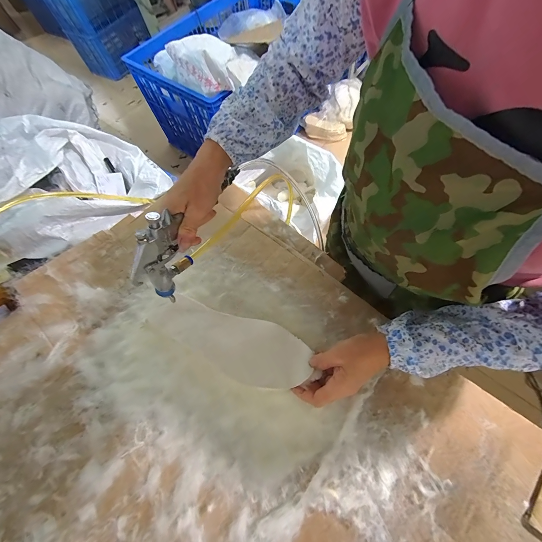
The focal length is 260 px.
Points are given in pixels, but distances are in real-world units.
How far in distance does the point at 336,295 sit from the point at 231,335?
18.4 cm

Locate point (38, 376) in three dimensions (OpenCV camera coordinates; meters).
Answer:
(-0.354, 0.161, 0.388)

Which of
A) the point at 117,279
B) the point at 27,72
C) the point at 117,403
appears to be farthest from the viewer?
the point at 27,72

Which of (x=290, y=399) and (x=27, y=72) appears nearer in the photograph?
(x=290, y=399)

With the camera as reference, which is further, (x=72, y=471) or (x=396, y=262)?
(x=72, y=471)

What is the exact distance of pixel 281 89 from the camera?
1.052 feet

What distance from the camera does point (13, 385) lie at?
1.267ft

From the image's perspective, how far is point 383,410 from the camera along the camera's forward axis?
0.380 m

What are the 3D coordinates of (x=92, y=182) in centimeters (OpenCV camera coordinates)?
(-47.6, -23.7, 68.1)

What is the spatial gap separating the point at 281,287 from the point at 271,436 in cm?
21.8

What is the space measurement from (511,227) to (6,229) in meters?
0.816

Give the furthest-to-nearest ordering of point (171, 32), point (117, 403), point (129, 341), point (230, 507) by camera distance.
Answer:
1. point (171, 32)
2. point (129, 341)
3. point (117, 403)
4. point (230, 507)

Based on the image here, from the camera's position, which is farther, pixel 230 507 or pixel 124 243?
pixel 124 243

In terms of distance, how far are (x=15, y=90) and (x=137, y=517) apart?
3.876 feet

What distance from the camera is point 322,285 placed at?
17.48 inches

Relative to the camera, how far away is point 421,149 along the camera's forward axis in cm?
19.0

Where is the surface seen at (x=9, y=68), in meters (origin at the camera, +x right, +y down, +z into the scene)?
(-0.825, -0.640, 0.807)

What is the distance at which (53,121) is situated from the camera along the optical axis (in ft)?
2.146

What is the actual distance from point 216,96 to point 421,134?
1167 mm

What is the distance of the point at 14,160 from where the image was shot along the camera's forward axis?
64.2 cm

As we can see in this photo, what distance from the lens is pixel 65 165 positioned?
64.2 cm

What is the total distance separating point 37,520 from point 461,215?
55.7 cm

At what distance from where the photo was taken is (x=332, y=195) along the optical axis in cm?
98.8
